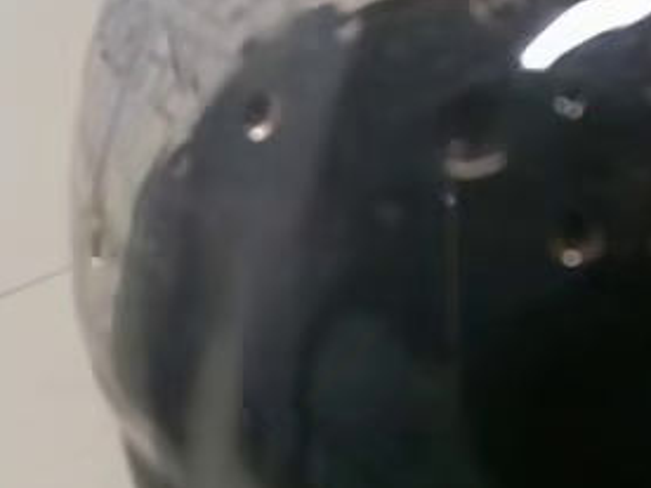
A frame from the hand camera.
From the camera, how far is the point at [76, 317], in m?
0.256 metres.
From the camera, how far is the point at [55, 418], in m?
0.227 metres.
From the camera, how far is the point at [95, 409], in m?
0.227 metres.
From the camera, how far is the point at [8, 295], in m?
0.268 metres.
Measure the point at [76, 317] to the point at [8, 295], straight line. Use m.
0.025 metres.
